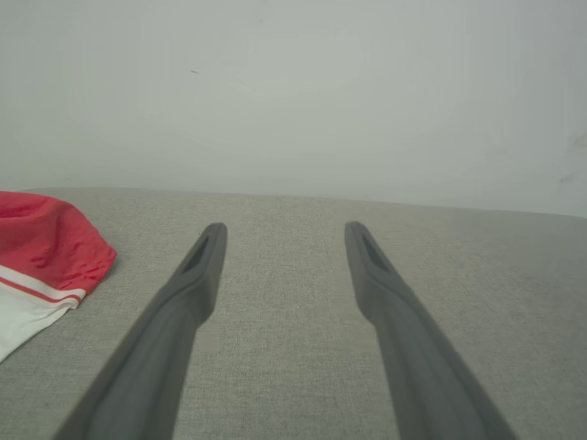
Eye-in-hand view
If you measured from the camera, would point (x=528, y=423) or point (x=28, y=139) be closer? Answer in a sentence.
Looking at point (x=528, y=423) and point (x=28, y=139), the camera sits closer to point (x=528, y=423).
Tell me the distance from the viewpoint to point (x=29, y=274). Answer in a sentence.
The distance from the camera to point (x=29, y=274) is 0.241 metres.
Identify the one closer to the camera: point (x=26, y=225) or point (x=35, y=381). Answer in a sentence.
Of point (x=26, y=225) and point (x=35, y=381), the shallower in depth is point (x=35, y=381).
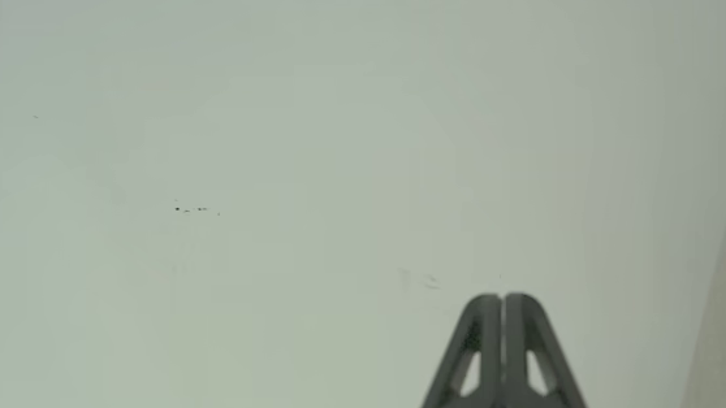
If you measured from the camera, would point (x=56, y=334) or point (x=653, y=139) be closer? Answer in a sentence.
Looking at point (x=56, y=334) and point (x=653, y=139), the camera sits closer to point (x=653, y=139).
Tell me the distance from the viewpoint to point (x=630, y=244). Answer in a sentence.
The distance from the camera to point (x=630, y=244) is 0.637 metres.
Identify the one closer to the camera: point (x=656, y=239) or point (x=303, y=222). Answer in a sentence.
Of point (x=656, y=239) and point (x=303, y=222), the shallower in depth is point (x=656, y=239).
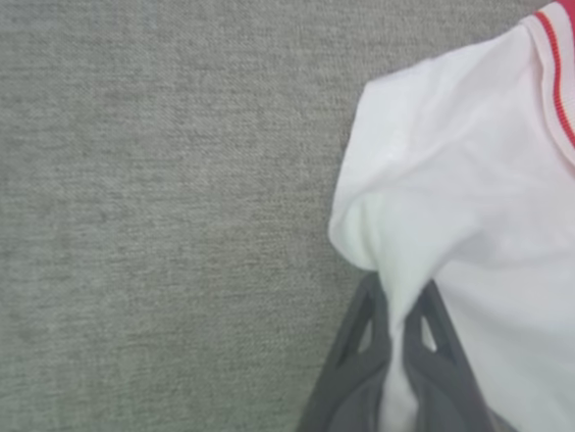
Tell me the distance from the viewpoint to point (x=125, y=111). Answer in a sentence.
The distance from the camera to point (x=125, y=111) is 0.155 metres.
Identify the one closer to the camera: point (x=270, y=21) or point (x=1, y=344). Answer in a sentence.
Of point (x=270, y=21) and point (x=1, y=344), the shallower in depth is point (x=1, y=344).
